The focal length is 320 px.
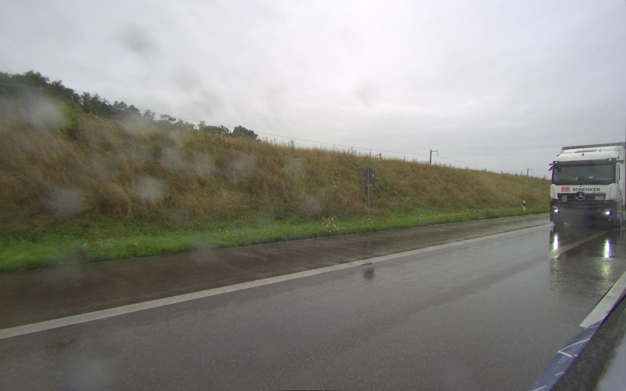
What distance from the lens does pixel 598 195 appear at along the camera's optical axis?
14355 mm

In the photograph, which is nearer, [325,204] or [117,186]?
[117,186]

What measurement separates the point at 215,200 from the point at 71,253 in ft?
20.3

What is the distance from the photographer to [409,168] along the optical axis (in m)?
27.3

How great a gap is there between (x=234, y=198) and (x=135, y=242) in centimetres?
616

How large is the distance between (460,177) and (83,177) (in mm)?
29367

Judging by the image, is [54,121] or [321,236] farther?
[54,121]

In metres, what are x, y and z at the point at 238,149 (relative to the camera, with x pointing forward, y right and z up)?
(17.49, -3.79, 2.21)

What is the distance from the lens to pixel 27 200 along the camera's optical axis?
30.8 feet

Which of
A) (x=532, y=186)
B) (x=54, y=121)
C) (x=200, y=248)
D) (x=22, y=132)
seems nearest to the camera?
(x=200, y=248)

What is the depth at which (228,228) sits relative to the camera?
1152 cm

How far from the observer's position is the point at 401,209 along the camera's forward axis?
2004 centimetres

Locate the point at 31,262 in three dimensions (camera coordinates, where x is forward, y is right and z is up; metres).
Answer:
(6.30, -5.39, -1.32)

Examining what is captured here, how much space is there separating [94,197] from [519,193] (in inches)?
1619

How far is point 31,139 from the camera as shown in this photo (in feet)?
36.7

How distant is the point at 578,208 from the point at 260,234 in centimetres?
1481

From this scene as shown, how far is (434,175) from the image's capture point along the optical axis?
2922 centimetres

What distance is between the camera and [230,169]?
1514cm

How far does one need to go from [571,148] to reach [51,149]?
2285cm

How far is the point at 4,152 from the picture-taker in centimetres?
1006

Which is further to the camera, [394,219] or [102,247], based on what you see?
[394,219]

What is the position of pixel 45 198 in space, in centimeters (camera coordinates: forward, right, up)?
(933, -758, -19)

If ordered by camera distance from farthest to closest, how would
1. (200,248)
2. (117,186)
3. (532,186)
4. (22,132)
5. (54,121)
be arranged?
(532,186), (54,121), (22,132), (117,186), (200,248)
